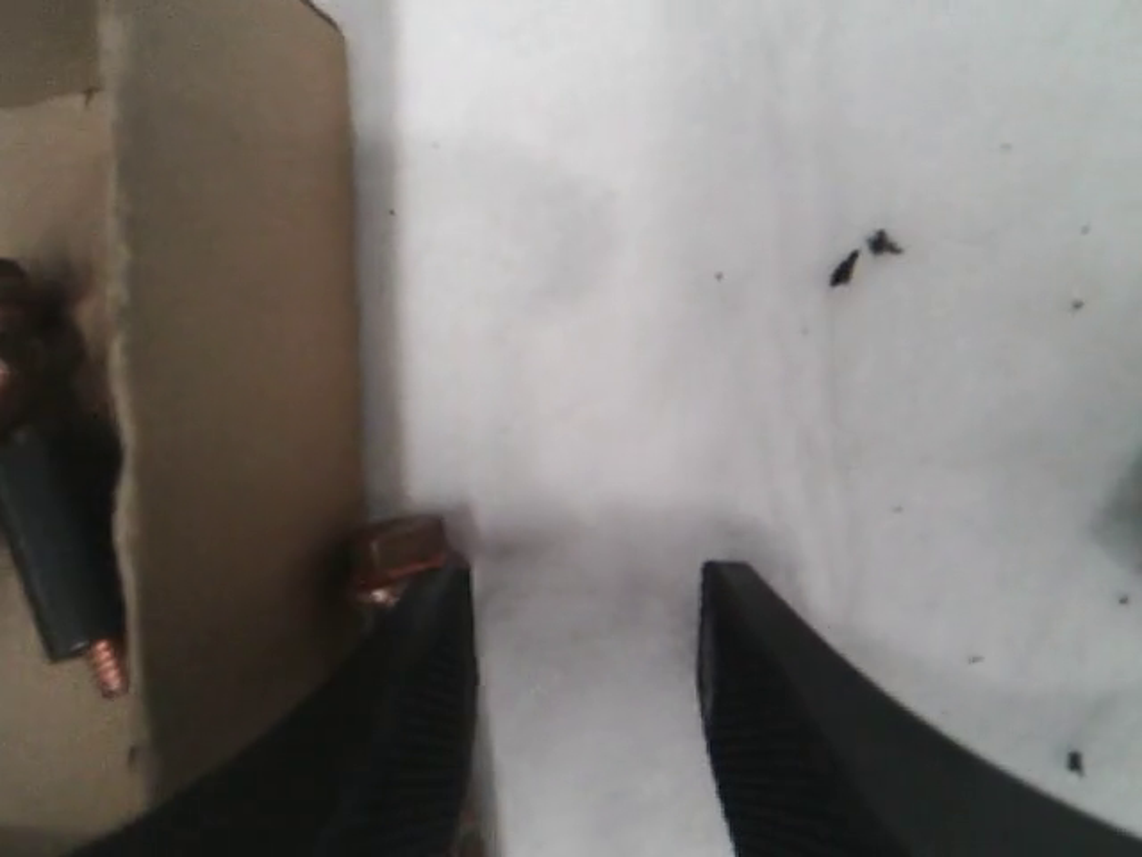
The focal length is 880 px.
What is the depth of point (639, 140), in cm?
13.7
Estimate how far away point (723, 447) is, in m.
0.132
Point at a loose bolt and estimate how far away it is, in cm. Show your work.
Pixel: (397, 556)
Edge pixels: (349, 580), (446, 531)
Size in pixels = √((446 - 349)² + (580 - 531)²) = 109 px
Physical size ≈ 1.6 cm
Depth = focal length · physical size / size in pixels = 880 · 1.6 / 109 = 12.9 cm
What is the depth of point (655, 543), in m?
0.134
